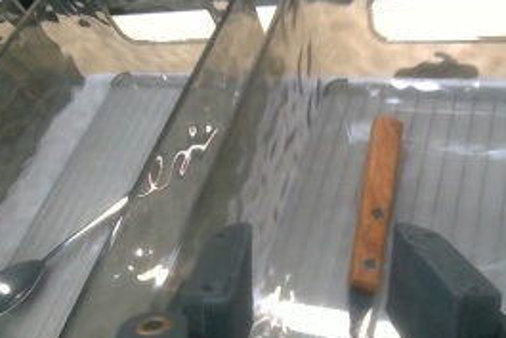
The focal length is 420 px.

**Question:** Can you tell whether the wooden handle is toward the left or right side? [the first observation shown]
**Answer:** Right.

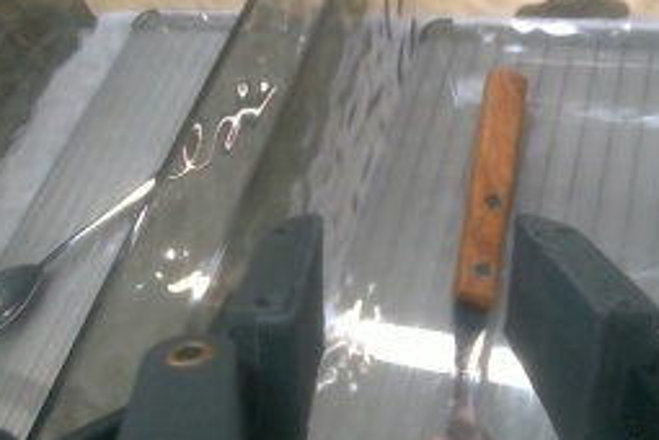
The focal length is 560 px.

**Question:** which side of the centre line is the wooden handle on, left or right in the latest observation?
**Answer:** Right.

